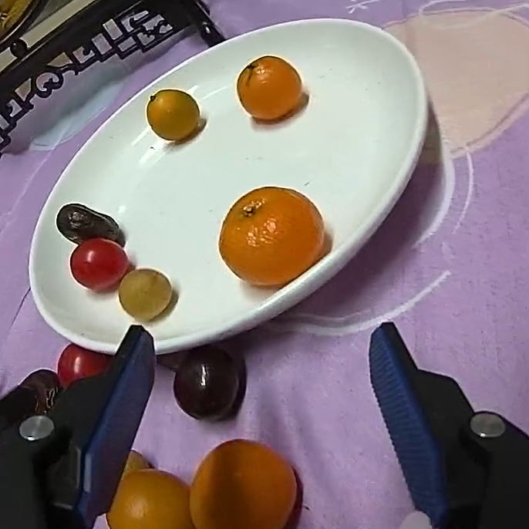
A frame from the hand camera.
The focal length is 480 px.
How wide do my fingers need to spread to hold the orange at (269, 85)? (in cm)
3.9 cm.
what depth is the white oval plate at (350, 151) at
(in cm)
25.1 cm.
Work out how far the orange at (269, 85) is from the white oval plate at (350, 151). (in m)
0.068 m.
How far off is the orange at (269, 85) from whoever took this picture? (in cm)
27.9 cm.
